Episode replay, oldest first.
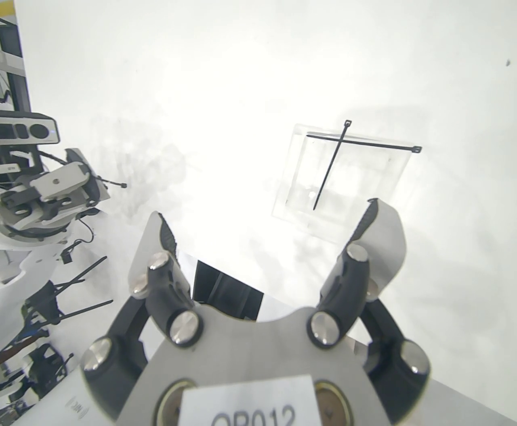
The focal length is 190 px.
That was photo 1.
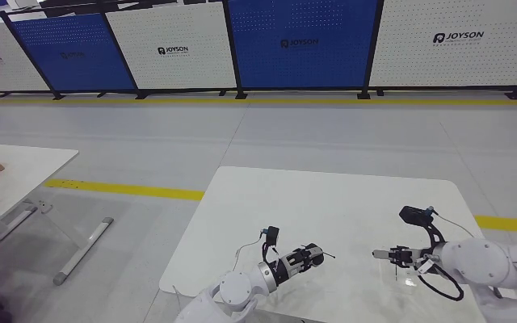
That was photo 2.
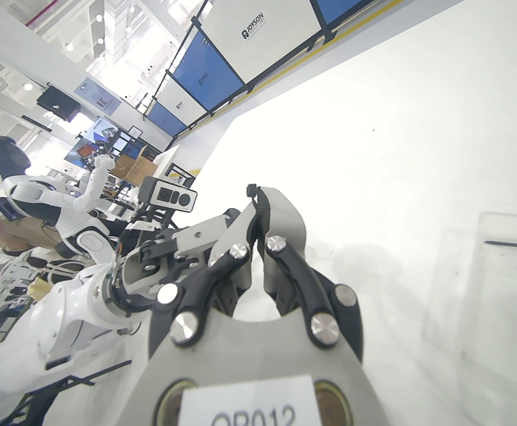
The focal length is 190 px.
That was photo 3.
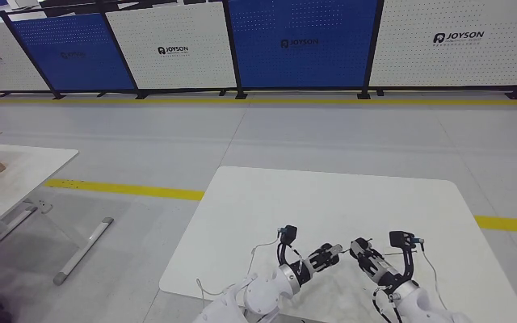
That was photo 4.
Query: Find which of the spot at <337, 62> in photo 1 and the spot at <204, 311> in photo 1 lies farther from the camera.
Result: Probably the spot at <337, 62> in photo 1.
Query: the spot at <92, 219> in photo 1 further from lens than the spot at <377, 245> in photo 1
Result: Yes.
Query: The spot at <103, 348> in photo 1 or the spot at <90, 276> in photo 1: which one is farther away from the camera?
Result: Farther: the spot at <90, 276> in photo 1
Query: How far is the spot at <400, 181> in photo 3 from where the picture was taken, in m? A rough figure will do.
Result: 0.20 meters, roughly.
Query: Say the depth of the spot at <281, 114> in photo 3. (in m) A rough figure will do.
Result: About 0.46 meters from the camera.
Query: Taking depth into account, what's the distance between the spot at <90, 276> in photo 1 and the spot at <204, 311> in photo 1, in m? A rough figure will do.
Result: My estimate is 2.92 meters.
